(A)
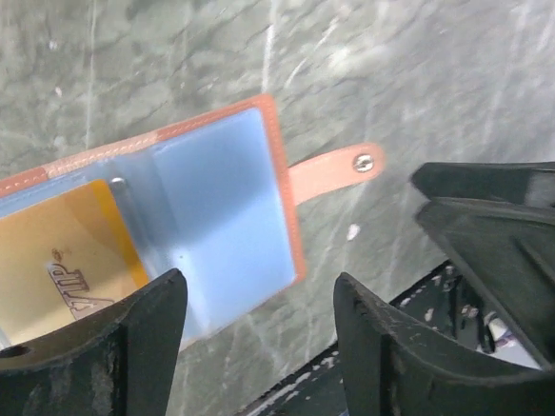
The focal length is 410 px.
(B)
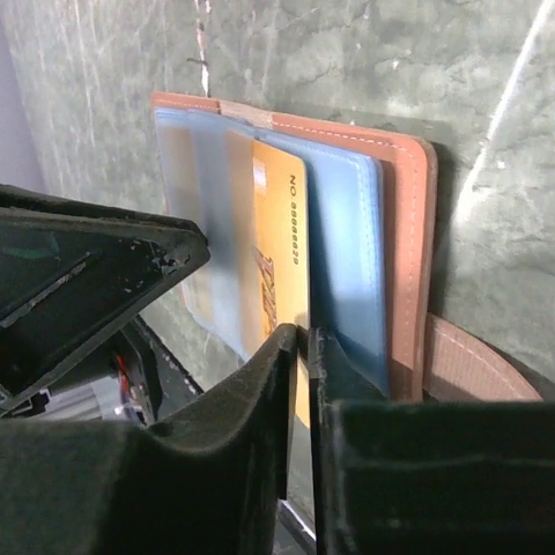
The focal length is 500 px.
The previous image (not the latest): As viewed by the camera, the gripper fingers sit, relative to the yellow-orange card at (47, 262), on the right.
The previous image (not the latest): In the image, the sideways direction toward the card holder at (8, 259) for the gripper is left.
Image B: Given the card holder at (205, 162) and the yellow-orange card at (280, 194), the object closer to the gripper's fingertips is the yellow-orange card.
